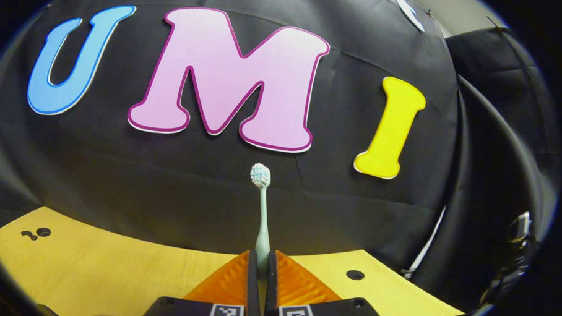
Q: What depth does the camera see the spot at (x=391, y=273) at in m?
A: 0.394
Q: What depth does the camera see the spot at (x=354, y=200) at in m?
A: 0.483
Q: What depth does the camera see the spot at (x=351, y=158) at in m?
A: 0.456
Q: What depth does the camera see the spot at (x=328, y=64) at in m?
A: 0.400
Q: What depth does the camera see the spot at (x=164, y=203) at in m?
A: 0.360
Q: What depth does the camera see the spot at (x=371, y=266) at in m?
A: 0.438
Q: From the camera, how far is the spot at (x=179, y=187) in m?
A: 0.362
Q: The spot at (x=371, y=266) and the spot at (x=164, y=203): distance in m?
A: 0.566
